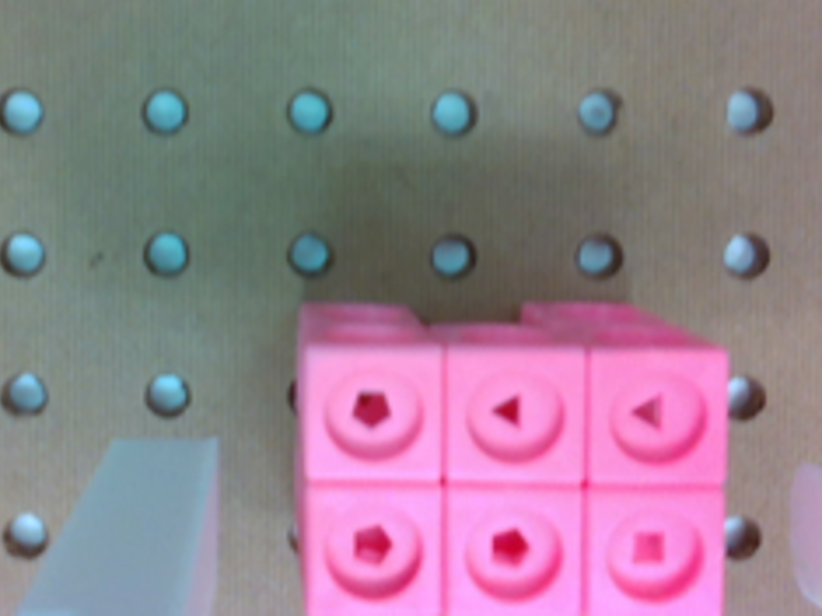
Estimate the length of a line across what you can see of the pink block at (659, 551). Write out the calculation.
Physical size ≈ 1.8 cm
Endpoints: (589, 551), (722, 551)
Size in pixels = 722 - 589 = 133 px
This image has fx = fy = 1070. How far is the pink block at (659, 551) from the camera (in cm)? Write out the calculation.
Depth = focal length × physical size / size in pixels = 1070 × 1.8 / 133 = 14.5 cm
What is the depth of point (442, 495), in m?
0.151
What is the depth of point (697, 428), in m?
0.151
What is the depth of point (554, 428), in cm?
15.1
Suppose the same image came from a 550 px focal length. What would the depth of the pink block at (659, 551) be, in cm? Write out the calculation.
Depth = focal length × physical size / size in pixels = 550 × 1.8 / 133 = 7.4 cm
